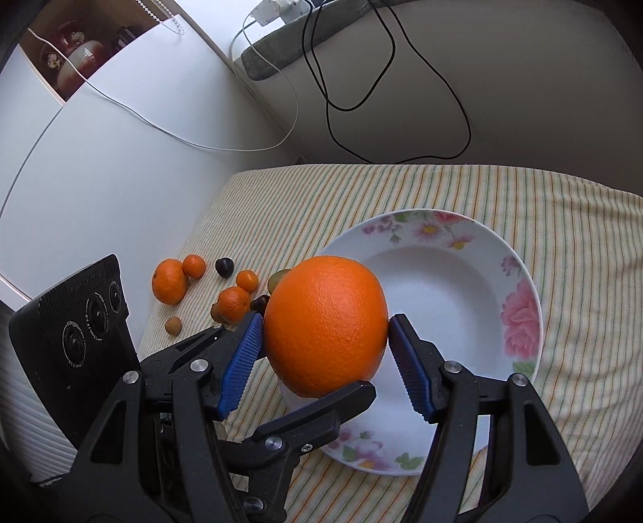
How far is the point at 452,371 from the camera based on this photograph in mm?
70

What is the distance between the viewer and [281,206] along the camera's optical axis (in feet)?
1.033

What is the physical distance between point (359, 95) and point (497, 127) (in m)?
0.244

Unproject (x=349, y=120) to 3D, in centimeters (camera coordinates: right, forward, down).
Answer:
(5.1, 43.1, -26.0)

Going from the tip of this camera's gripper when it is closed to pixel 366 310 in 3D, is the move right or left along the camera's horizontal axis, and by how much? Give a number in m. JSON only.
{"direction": "right", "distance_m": 0.018}

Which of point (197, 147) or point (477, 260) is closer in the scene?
point (477, 260)

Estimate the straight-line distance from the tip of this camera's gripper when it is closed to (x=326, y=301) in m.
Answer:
0.033

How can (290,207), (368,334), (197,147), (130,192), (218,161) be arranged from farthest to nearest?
(218,161) → (197,147) → (130,192) → (290,207) → (368,334)

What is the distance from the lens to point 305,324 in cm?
9.9

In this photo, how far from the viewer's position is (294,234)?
0.273m

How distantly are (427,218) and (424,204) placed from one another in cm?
4.9

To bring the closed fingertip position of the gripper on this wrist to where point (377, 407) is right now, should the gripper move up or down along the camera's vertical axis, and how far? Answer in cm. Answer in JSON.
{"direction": "down", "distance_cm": 6.3}

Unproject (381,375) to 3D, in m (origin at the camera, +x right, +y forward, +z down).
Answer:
(0.040, 0.151, 0.082)

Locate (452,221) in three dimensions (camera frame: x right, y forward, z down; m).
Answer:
(0.088, 0.151, -0.023)

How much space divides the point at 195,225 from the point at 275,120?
30.8 centimetres

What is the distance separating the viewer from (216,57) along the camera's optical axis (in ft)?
1.235

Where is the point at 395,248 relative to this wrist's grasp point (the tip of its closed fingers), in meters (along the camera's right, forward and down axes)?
(0.053, 0.050, -0.041)

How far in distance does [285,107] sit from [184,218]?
316mm

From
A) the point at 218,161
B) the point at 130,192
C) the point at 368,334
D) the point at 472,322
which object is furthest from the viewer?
the point at 218,161

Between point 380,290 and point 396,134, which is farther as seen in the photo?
point 396,134

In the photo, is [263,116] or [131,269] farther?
[263,116]

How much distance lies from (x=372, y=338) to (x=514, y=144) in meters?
0.414

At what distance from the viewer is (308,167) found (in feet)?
1.080

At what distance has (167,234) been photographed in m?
0.407

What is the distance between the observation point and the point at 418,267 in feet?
0.558

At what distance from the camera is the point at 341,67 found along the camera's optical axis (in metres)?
0.321
